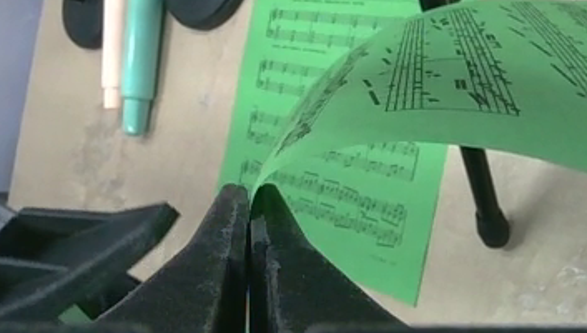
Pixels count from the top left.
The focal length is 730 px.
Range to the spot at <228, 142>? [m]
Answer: About 0.619 m from the camera.
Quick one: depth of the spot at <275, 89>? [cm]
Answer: The depth is 58.5 cm.
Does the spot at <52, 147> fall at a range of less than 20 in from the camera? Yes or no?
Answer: No
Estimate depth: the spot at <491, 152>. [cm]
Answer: Depth: 46.0 cm.
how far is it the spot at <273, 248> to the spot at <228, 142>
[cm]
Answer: About 51.9 cm.
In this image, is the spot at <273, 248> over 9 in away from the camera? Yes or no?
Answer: No
